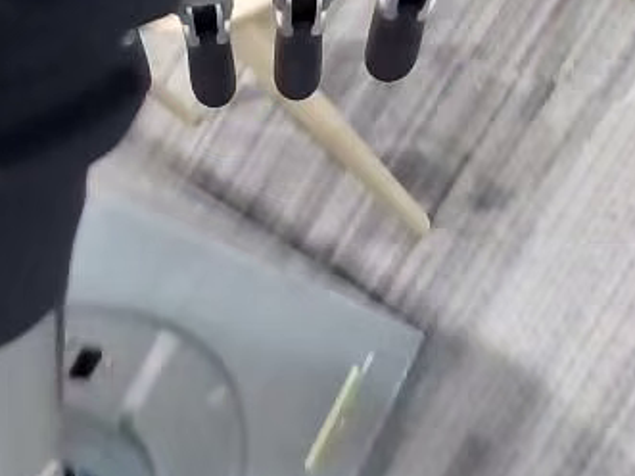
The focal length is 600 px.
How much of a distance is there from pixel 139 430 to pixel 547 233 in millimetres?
432

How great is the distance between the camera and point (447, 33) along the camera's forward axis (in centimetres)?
73.4

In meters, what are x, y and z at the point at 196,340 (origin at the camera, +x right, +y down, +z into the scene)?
(-0.071, 0.061, 0.360)

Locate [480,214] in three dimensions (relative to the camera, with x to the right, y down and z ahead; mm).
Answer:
(159, -26, 655)

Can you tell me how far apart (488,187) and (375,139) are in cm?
14.0

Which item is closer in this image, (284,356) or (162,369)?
(162,369)

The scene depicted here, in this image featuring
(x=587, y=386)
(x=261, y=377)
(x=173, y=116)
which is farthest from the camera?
(x=173, y=116)

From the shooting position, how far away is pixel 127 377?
327mm

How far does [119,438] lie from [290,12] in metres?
0.277

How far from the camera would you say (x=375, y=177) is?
1.902 ft

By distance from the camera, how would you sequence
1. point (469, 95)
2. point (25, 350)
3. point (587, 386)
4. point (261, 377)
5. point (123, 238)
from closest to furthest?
point (25, 350) → point (123, 238) → point (261, 377) → point (587, 386) → point (469, 95)

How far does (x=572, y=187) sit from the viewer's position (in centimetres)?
62.9

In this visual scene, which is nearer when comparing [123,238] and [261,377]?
[123,238]

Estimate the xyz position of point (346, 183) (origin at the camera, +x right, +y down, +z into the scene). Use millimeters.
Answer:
(33, -65, 729)

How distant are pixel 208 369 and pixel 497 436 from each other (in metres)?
0.318

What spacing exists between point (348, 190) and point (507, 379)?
252mm

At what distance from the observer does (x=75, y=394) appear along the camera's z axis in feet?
0.994

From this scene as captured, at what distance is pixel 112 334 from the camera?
0.305m

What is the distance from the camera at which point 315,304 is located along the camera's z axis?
0.452m

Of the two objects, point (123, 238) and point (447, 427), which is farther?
point (447, 427)

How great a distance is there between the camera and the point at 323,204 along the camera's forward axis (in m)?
0.733

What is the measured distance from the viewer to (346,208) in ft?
2.357

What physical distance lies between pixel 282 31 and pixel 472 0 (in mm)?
640
